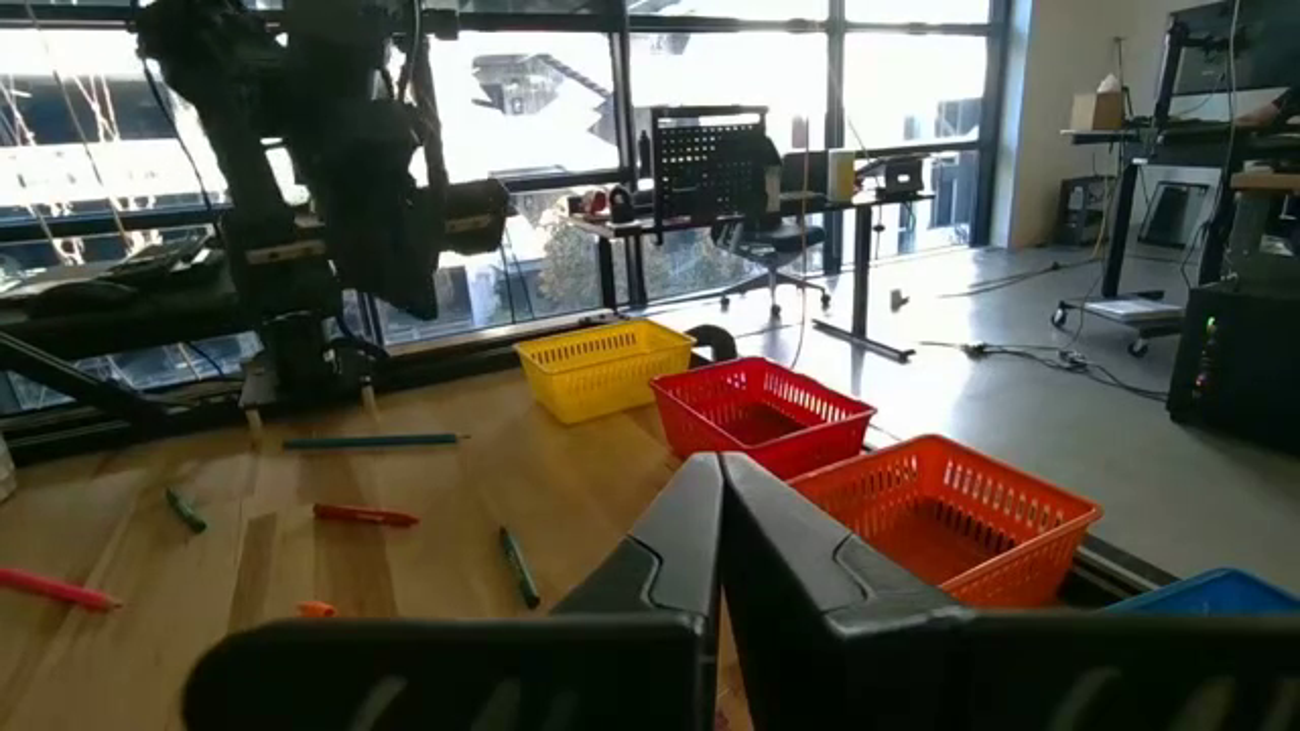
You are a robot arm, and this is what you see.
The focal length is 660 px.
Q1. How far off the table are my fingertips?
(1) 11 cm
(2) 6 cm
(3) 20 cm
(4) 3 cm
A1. (3) 20 cm

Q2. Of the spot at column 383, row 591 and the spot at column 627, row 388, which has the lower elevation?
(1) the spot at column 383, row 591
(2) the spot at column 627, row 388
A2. (1) the spot at column 383, row 591

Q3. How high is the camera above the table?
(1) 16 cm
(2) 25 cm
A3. (2) 25 cm

